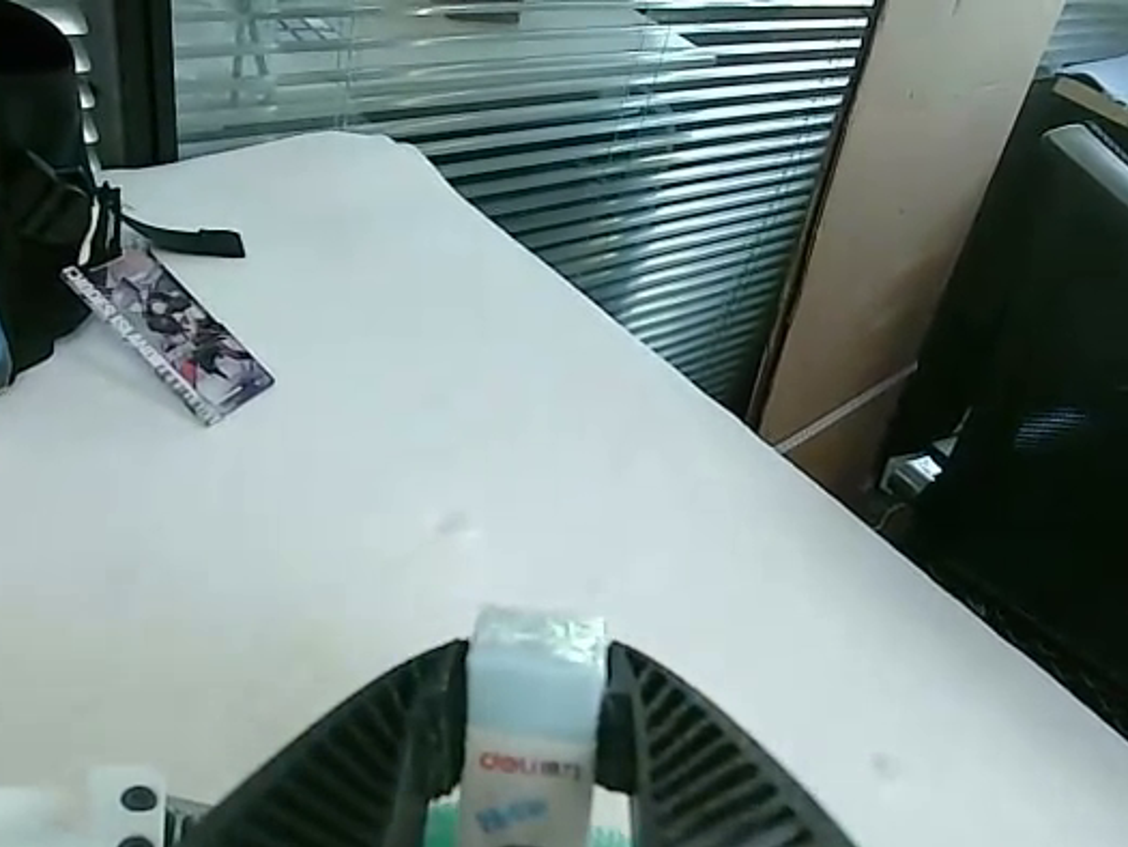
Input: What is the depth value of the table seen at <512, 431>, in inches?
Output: 22 in
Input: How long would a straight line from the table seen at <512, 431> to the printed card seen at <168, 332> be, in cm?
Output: 19 cm
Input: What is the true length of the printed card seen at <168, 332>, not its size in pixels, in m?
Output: 0.10 m
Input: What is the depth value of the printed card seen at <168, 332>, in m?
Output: 0.51 m
